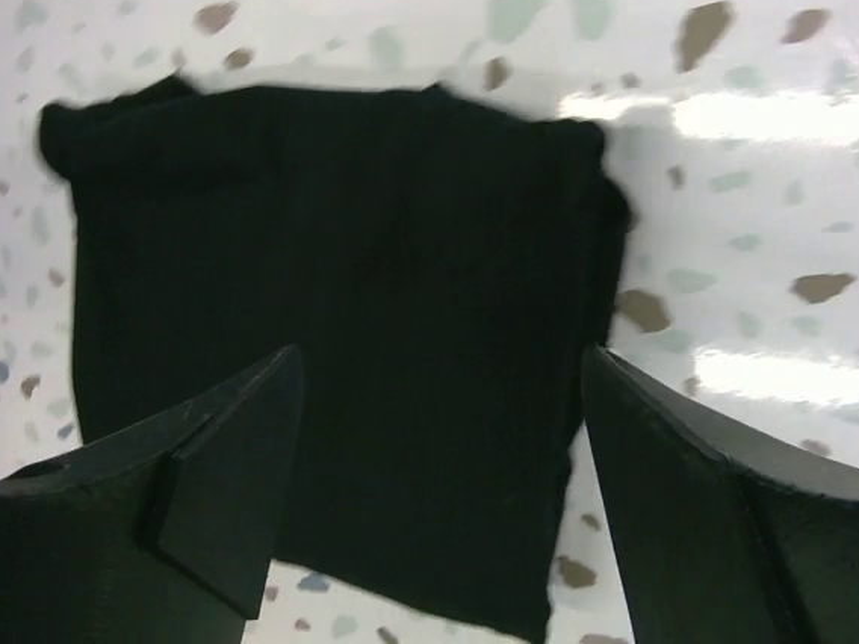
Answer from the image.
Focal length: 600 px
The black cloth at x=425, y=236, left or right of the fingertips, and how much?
left: 0.7 centimetres

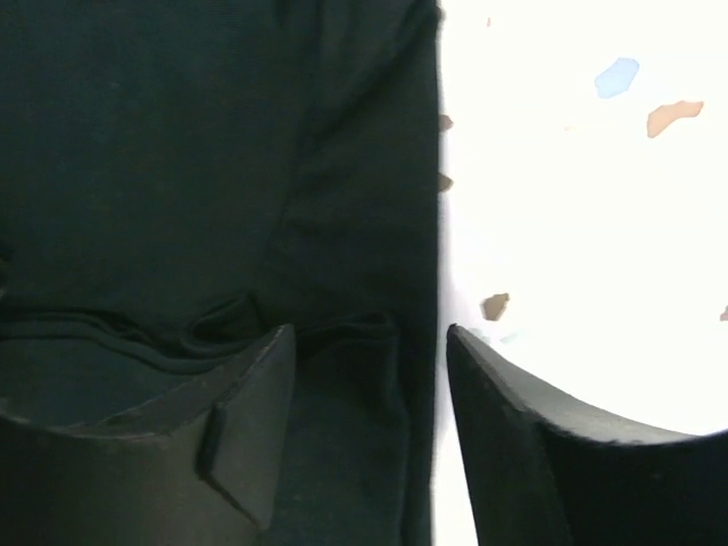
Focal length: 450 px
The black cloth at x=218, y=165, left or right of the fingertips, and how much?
left: 5.4 centimetres

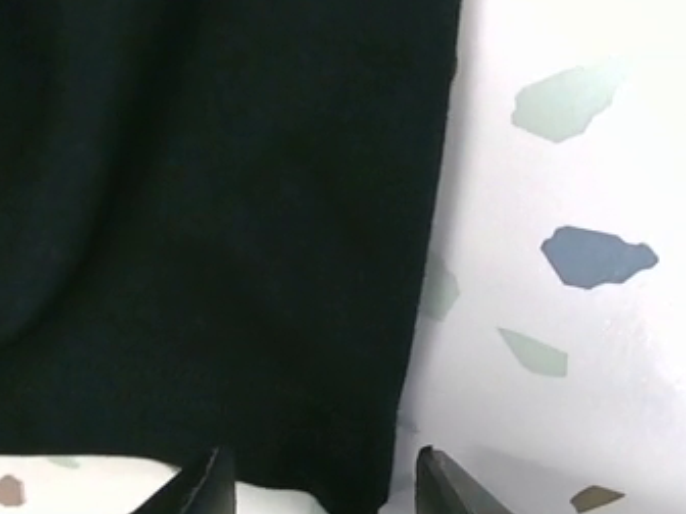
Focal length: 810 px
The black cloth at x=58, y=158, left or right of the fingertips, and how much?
left: 5.4 centimetres

